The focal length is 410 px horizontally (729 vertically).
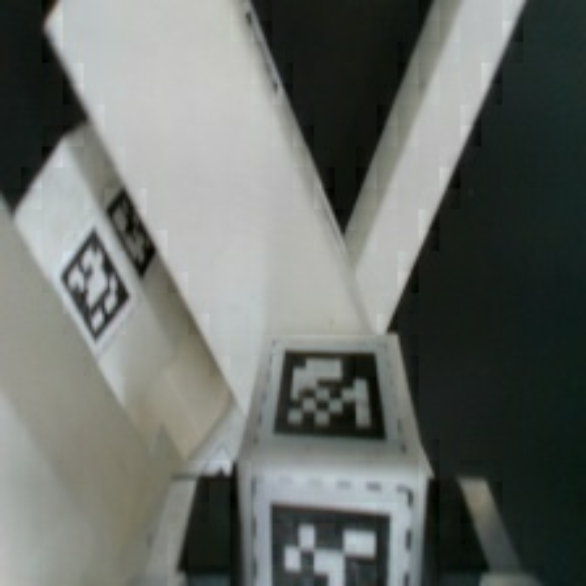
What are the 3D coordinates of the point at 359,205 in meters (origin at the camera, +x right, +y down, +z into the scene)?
(0.029, -0.022, 0.193)

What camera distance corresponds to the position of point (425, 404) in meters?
0.222

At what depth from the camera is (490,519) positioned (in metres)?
0.072

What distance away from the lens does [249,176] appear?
0.299 feet

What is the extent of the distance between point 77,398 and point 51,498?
19 millimetres

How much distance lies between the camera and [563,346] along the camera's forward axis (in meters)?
0.220

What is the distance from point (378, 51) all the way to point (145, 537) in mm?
143

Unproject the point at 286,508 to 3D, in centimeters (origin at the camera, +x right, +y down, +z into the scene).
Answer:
(-0.2, 2.1, 6.8)

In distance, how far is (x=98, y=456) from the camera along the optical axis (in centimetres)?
11.8

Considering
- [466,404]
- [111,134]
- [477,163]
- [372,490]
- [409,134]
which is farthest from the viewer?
[466,404]

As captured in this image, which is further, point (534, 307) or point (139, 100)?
point (534, 307)

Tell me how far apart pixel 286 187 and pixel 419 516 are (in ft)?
0.156

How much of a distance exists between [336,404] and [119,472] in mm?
78

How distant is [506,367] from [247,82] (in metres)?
0.187

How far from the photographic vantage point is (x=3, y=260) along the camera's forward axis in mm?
110

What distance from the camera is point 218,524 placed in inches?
2.81

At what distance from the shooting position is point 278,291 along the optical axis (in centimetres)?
9.7

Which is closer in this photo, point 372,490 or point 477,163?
point 372,490

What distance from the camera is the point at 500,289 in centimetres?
21.2

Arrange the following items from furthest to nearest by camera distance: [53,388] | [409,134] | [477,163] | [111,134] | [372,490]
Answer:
1. [477,163]
2. [409,134]
3. [53,388]
4. [111,134]
5. [372,490]

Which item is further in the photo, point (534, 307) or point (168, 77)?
point (534, 307)

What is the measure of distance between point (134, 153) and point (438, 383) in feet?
0.582

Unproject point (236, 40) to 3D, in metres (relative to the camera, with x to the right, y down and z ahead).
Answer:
(-0.012, -0.029, 0.085)
